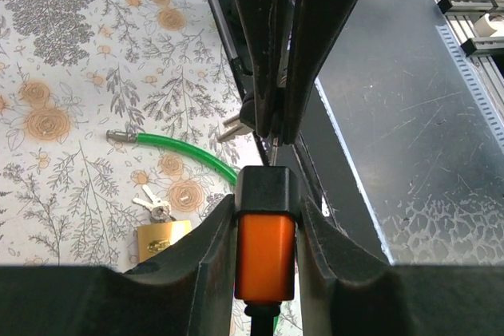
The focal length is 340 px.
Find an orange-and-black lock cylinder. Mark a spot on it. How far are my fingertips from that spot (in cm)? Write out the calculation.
Where the fingertips would meet: at (268, 201), depth ≈ 14.9 cm
Orange-and-black lock cylinder: at (266, 191), depth ≈ 10.9 cm
Ahead = object depth - fingertip depth = 10.9 - 14.9 = -4.0 cm
Right of the fingertips ≈ 0.0 cm
Down from the fingertips ≈ -0.8 cm
Distance = sqrt(ahead^2 + right^2 + down^2) = sqrt((-4.0)^2 + 0.0^2 + (-0.8)^2) = 4.1 cm
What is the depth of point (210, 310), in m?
0.069
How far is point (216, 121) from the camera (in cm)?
45.3
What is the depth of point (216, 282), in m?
0.078
